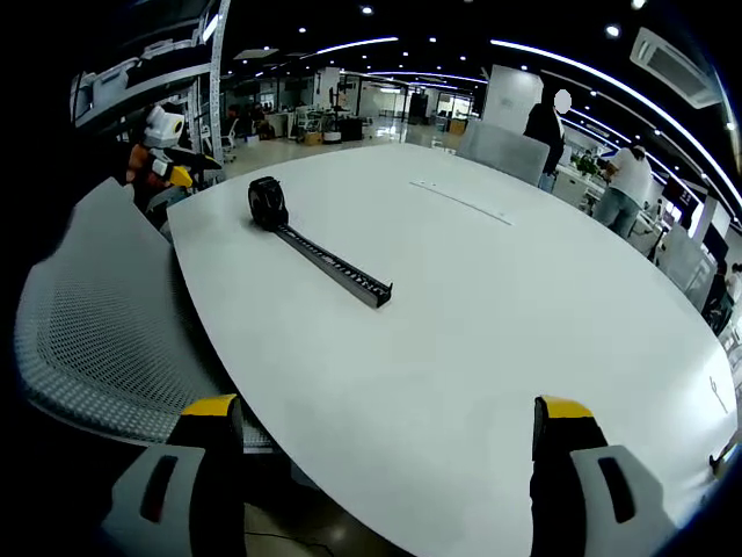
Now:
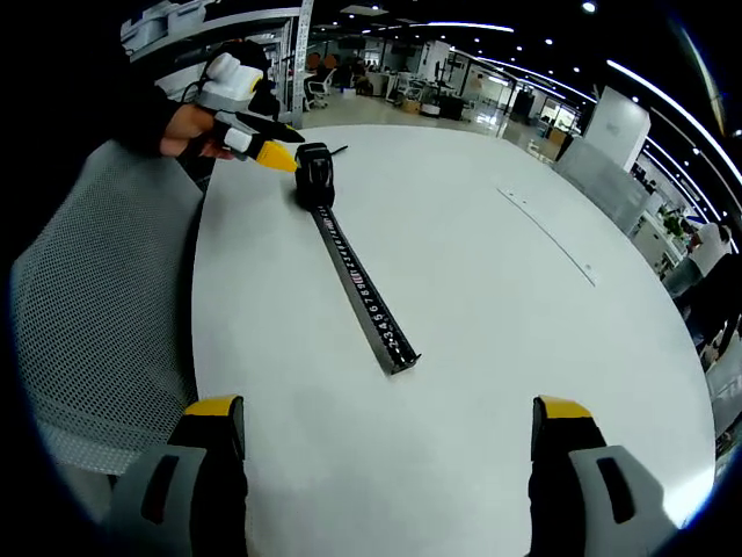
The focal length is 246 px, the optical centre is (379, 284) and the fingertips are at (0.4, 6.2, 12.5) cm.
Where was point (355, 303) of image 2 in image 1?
[333, 274]
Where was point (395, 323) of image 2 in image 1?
[366, 274]
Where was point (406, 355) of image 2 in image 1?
[382, 290]
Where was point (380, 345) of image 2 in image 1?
[362, 291]
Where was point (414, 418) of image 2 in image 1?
[405, 329]
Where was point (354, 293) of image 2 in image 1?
[329, 269]
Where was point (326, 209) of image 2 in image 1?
[284, 226]
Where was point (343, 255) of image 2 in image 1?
[311, 250]
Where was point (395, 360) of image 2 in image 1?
[377, 295]
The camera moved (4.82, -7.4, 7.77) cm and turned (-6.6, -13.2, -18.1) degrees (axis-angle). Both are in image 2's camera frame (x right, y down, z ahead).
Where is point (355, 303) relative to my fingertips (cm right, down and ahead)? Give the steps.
Same point in image 1: (333, 274)
Lens distortion: small
With the camera's turn undone = (333, 274) rotated by (6.6, 13.2, 18.1) degrees = (399, 241)
Parallax in y = 241 - 303 = -62 px
Pixels from centre = 241 - 284 = -43 px
Depth = (focal length * move down - pixels from centre * move ahead) / parallax = (246 * (-7.4) - (-43) * 7.77) / (-62) = (-1820.4 - (-334.11)) / (-62) = -1486.29 / (-62) = 24.0 cm
Right of the camera = (x - centre x) * depth / focal length = (355 - 379) * 24.0 / 246 = -2.3 cm
Down from the camera = (y - centre y) * depth / focal length = (303 - 284) * 24.0 / 246 = 1.9 cm
From the fingertips = (right, down, depth) - fingertips = (-2.3, 1.9, 24.0) - (0.4, 6.2, 12.5) = (-2.7, -4.3, 11.5) cm
Between the fingers? no
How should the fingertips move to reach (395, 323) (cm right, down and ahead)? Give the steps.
Same point in image 1: (366, 274)
Lens distortion: small
With the camera's turn undone = (366, 274) rotated by (6.6, 13.2, 18.1) degrees = (431, 251)
Parallax in y = 251 - 323 = -72 px
Pixels from centre = 251 - 284 = -33 px
Depth = (focal length * move down - pixels from centre * move ahead) / parallax = (246 * (-7.4) - (-33) * 7.77) / (-72) = (-1820.4 - (-256.41)) / (-72) = -1563.99 / (-72) = 21.7 cm
Right of the camera = (x - centre x) * depth / focal length = (395 - 379) * 21.7 / 246 = 1.4 cm
Down from the camera = (y - centre y) * depth / focal length = (323 - 284) * 21.7 / 246 = 3.4 cm
From the fingertips = (right, down, depth) - fingertips = (1.4, 3.4, 21.7) - (0.4, 6.2, 12.5) = (1.0, -2.8, 9.2) cm
Between the fingers? no
